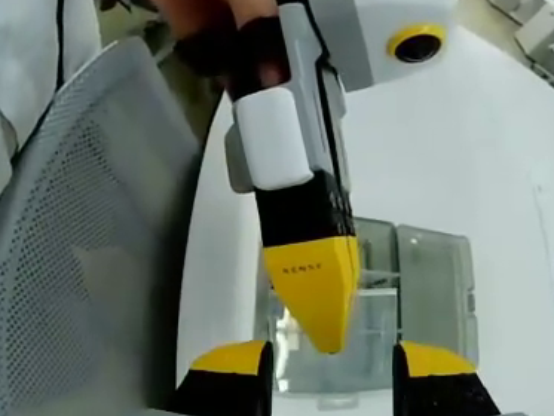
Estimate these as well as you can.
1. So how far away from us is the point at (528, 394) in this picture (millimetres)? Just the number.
291
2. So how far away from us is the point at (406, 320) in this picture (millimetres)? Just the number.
280
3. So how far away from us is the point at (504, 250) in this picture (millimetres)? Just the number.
375
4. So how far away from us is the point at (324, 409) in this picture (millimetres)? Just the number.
255
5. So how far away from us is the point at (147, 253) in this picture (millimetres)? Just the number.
273
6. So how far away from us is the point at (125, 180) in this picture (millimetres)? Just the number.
238
